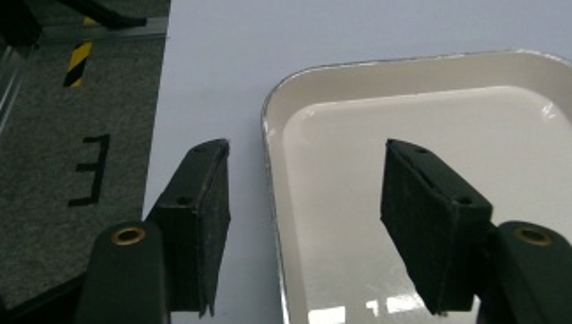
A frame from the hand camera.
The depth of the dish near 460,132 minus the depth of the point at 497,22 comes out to -47 millimeters.
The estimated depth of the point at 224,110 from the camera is 189 millimeters.
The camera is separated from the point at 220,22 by 226 millimeters.
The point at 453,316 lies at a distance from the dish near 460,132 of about 81 millimeters.
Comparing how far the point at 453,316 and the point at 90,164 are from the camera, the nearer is the point at 453,316.
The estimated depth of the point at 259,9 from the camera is 232 millimeters.
